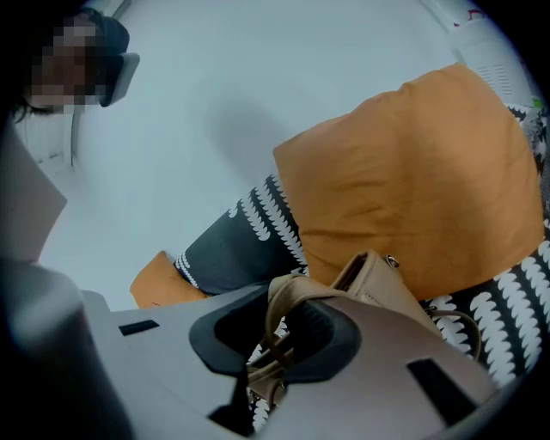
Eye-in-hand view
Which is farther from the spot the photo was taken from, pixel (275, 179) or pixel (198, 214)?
Pixel (198, 214).
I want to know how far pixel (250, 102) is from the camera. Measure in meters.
Approx. 0.359 meters.
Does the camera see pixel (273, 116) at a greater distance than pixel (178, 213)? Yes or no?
No.
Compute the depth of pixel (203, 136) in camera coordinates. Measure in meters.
Approx. 0.429 meters.
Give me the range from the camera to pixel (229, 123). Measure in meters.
Approx. 0.399 meters.
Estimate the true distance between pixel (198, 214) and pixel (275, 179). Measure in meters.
Approx. 0.435 meters.
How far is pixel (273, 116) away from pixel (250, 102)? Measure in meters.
Approx. 0.101 meters.
